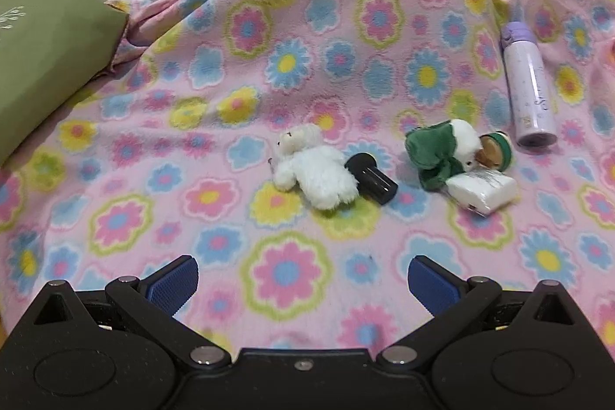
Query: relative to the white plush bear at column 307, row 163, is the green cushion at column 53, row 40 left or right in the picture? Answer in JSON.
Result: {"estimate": "left"}
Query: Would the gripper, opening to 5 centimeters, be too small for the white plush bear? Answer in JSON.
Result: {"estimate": true}
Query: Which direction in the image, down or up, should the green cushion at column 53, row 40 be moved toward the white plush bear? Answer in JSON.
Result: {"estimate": "down"}
